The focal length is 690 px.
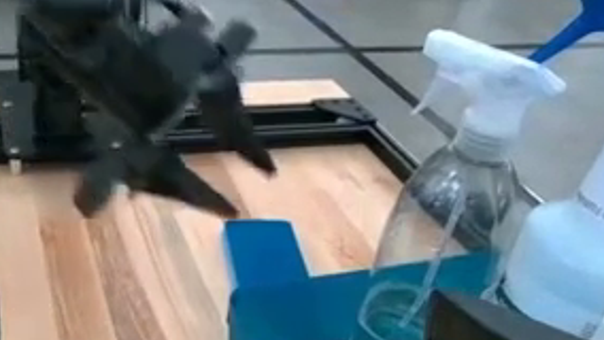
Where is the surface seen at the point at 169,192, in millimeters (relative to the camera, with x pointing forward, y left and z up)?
(487, 95, -16)

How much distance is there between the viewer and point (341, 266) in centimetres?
65.5

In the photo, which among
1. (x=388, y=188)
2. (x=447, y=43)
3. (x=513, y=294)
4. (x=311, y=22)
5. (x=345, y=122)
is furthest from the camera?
(x=311, y=22)

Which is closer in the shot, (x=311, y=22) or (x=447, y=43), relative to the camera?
(x=447, y=43)

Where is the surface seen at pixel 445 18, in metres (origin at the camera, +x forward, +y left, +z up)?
(4.326, -0.802, 0.883)

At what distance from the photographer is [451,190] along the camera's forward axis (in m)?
0.445

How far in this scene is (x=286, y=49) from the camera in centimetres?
350.8

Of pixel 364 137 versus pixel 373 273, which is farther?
pixel 364 137

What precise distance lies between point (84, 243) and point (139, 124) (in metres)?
0.191

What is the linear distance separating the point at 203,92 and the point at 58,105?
0.912ft

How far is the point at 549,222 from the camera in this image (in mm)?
458

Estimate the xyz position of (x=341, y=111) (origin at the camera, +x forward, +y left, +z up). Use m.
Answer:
(0.902, -0.045, 0.073)

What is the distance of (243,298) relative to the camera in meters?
0.495

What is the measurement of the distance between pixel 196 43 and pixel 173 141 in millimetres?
327

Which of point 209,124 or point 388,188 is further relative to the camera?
point 388,188

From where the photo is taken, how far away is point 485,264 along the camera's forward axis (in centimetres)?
46.3

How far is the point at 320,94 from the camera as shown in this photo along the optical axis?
96.1cm

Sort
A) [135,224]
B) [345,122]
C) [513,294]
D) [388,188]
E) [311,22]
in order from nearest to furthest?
[513,294], [135,224], [388,188], [345,122], [311,22]

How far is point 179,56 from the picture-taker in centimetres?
45.3

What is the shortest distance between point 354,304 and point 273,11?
356.5cm

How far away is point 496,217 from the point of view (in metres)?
0.448

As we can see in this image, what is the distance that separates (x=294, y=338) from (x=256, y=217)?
184 mm

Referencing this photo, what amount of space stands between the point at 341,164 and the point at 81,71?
0.418 meters
